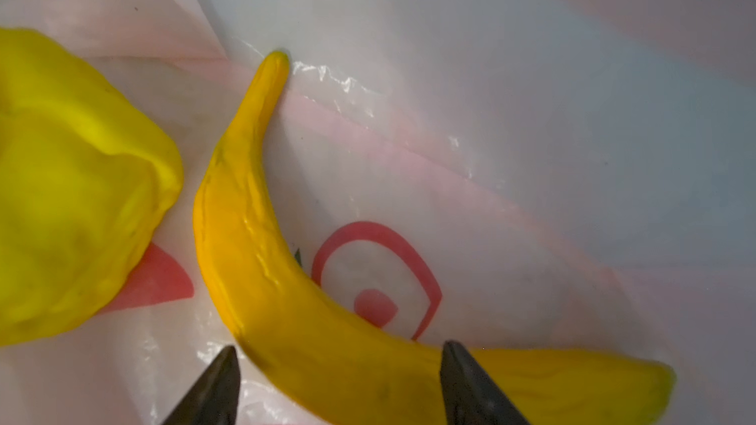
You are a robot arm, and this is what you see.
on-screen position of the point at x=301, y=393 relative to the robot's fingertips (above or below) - below
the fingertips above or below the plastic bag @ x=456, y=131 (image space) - below
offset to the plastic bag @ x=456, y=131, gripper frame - right: 5.1 centimetres, up: 3.8 centimetres and forward: 6.9 centimetres
